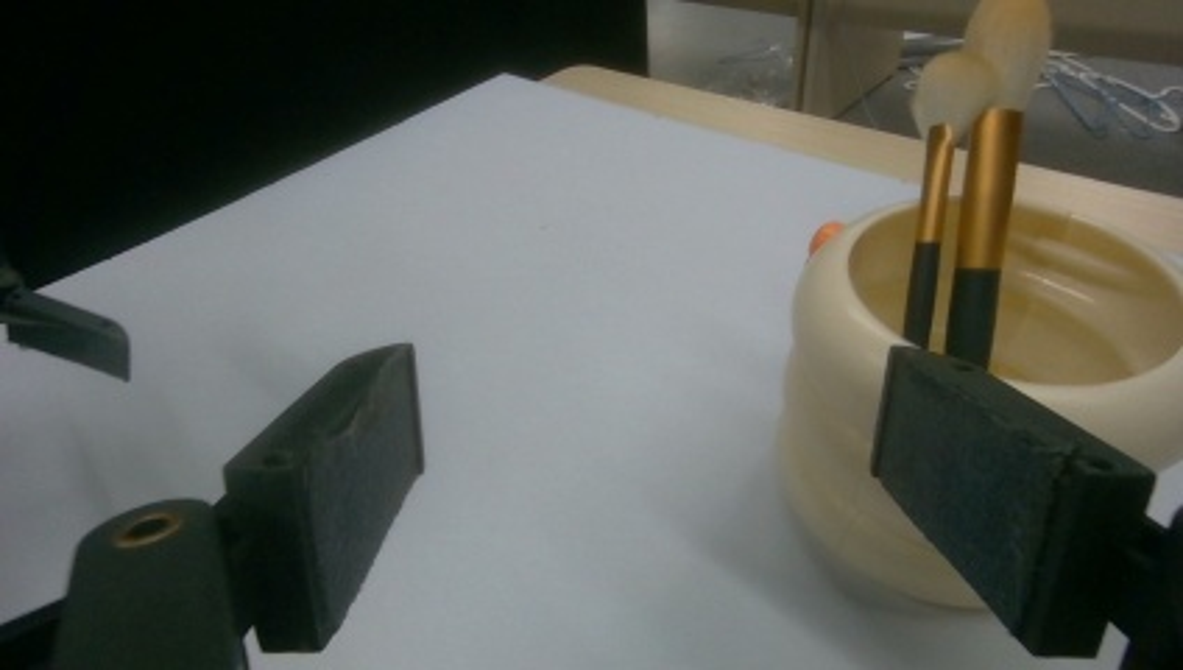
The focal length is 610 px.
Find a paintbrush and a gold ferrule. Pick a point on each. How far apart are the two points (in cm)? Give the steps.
Paintbrush: at (1008, 32), depth ≈ 16.4 cm
Gold ferrule: at (989, 194), depth ≈ 17.5 cm
Gap across the image ≈ 4.2 cm
Depth gap = 17.5 - 16.4 = 1.1 cm
Straight-line distance = √(gap across the image² + depth gap²) = √(4.2² + 1.1²) = 4.3 cm
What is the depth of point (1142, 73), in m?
1.844
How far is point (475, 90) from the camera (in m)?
0.572
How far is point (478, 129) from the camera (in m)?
0.506
